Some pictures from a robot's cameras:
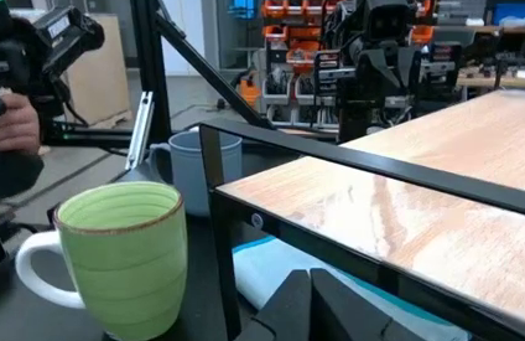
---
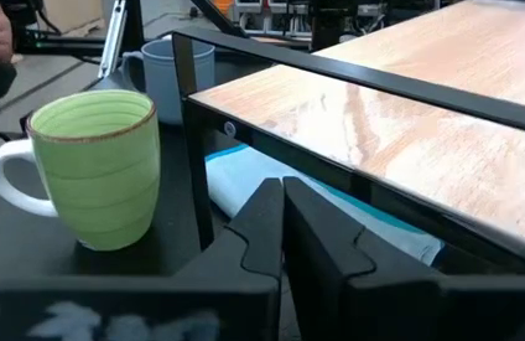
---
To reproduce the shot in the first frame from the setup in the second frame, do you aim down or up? Up.
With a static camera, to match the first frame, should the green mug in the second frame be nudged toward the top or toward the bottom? Toward the bottom.
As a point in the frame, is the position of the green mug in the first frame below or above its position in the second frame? Below.
